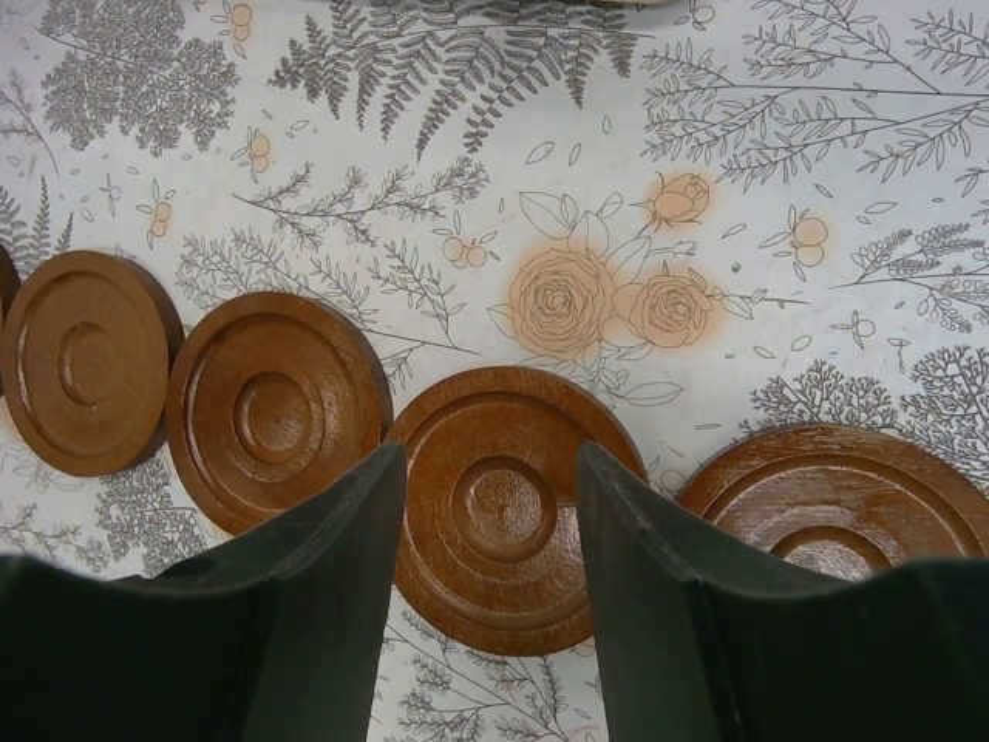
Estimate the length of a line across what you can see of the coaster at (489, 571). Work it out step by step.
Real size: about 10.9 cm
Opposite edges: (454, 638), (543, 373)
Size in pixels = sqrt((543 - 454)^2 + (638 - 373)^2) = 280 px
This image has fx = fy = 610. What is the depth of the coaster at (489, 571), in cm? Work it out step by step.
Depth = focal length * real size / size in pixels = 610 * 10.9 / 280 = 23.7 cm
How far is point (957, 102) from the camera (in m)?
0.190
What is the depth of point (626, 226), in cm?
22.2
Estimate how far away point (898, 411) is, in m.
0.198
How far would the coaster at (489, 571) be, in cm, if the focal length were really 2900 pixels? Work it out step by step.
Depth = focal length * real size / size in pixels = 2900 * 10.9 / 280 = 112.9 cm
